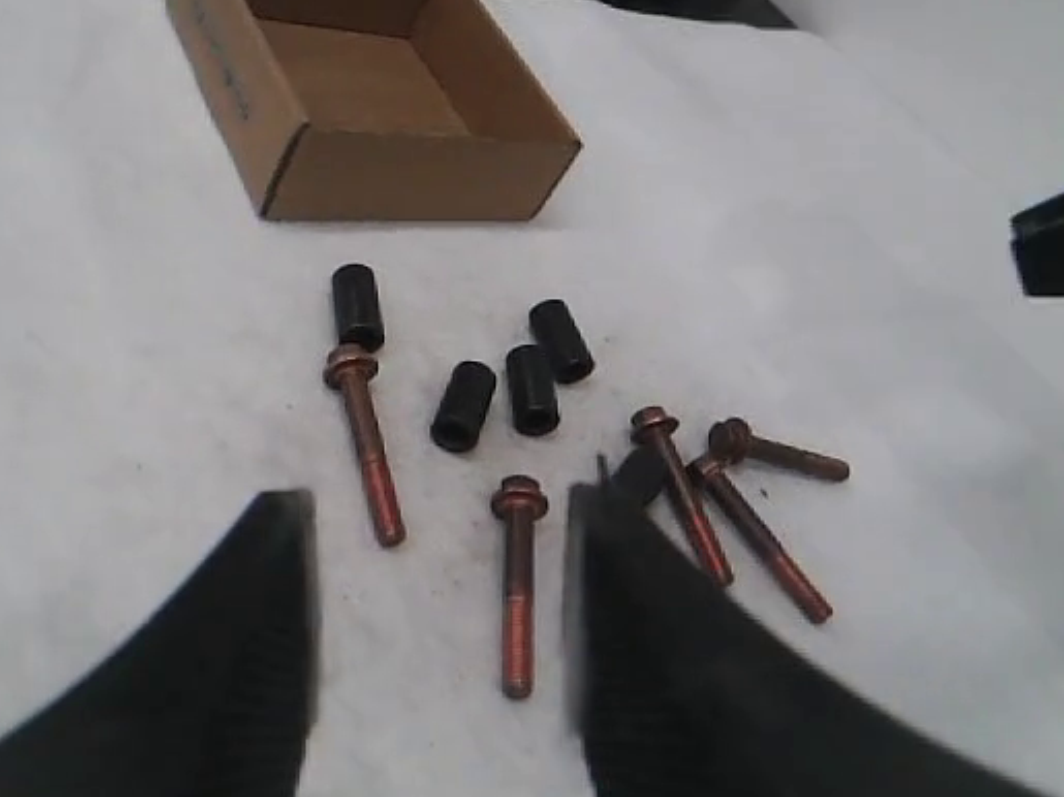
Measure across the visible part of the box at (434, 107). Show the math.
True size ≈ 18.2 cm
Edge pixels: (184, 53), (580, 140)
Apparent size = √((580 - 184)² + (140 - 53)²) = 405 px
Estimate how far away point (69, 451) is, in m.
0.307
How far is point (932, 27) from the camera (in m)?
0.804
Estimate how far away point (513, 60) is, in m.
0.497
